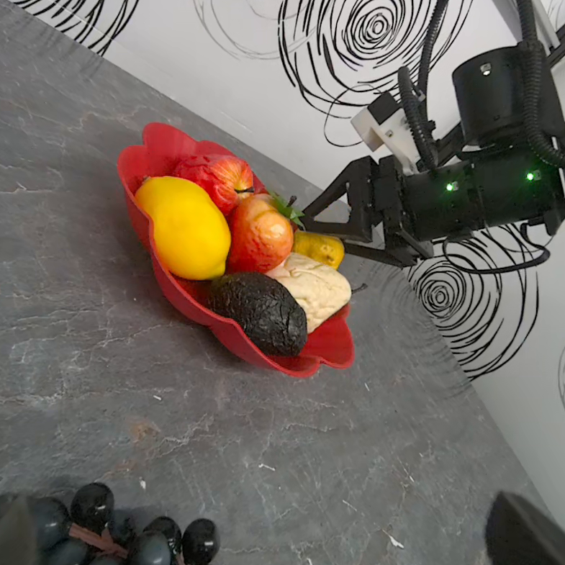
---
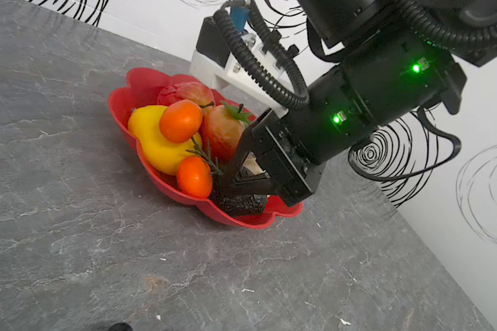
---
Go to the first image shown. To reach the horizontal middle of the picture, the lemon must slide right.
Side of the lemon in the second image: left.
